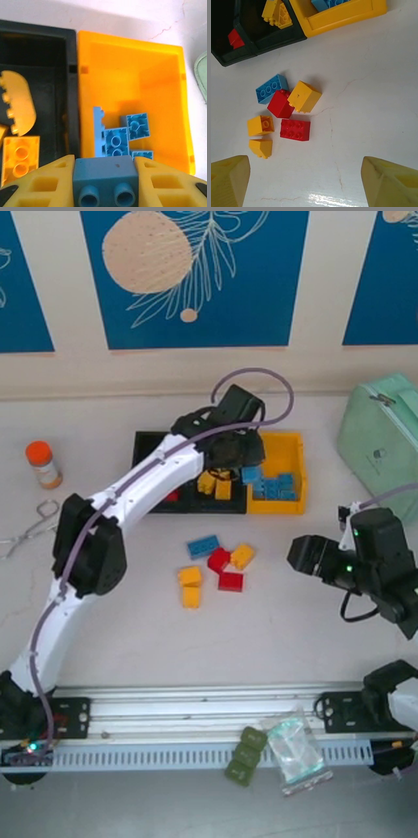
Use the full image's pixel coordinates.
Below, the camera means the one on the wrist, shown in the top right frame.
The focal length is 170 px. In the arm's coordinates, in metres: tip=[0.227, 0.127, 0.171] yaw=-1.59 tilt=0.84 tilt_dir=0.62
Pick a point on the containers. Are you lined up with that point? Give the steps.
Containers: pixel (338, 17)
Spot straight below the gripper: (371, 146)
Offset right in the image ~ -0.024 m
Offset up in the image ~ 0.177 m
Image right, in the arm's axes = (cos(yaw), sin(yaw)) = (cos(-1.59), sin(-1.59)) = (-0.019, -1.000)
Image up, in the arm's axes = (-sin(yaw), cos(yaw)) = (1.000, -0.019)
Move = offset right * image right + offset up * image up = -0.024 * (-0.019, -1.000) + 0.177 * (1.000, -0.019) = (0.177, 0.021) m
New position = tip + move = (0.227, 0.127) + (0.177, 0.021) = (0.404, 0.148) m
Length of the move = sqrt(0.177**2 + 0.021**2) = 0.178 m
Lined up (within 0.02 m)? 0.178 >= 0.02, so no
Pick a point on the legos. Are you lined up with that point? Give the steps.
Legos: pixel (295, 128)
Spot straight below the gripper: (371, 146)
Offset right in the image ~ -0.112 m
Offset up in the image ~ 0.024 m
Image right, in the arm's axes = (cos(yaw), sin(yaw)) = (cos(-1.59), sin(-1.59)) = (-0.019, -1.000)
Image up, in the arm's axes = (-sin(yaw), cos(yaw)) = (1.000, -0.019)
Move = offset right * image right + offset up * image up = -0.112 * (-0.019, -1.000) + 0.024 * (1.000, -0.019) = (0.026, 0.112) m
New position = tip + move = (0.227, 0.127) + (0.026, 0.112) = (0.253, 0.239) m
Length of the move = sqrt(0.026**2 + 0.112**2) = 0.115 m
Lined up (within 0.02 m)? 0.115 >= 0.02, so no
